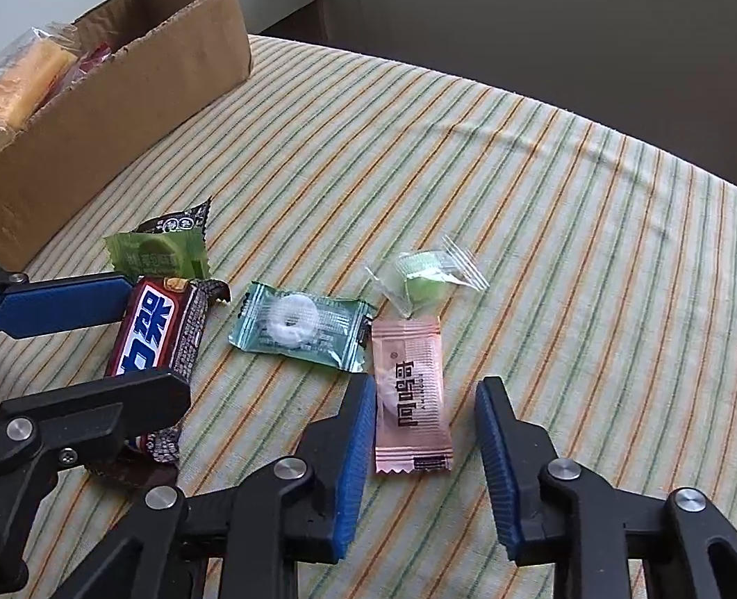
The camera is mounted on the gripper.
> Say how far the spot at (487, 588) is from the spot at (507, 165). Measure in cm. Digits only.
16.0
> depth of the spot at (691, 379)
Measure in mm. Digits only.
115
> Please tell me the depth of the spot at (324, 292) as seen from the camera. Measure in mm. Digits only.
150
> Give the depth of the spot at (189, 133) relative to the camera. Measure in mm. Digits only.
209
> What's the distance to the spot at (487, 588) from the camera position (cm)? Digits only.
9.6
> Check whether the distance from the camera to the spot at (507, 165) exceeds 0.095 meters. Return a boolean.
True
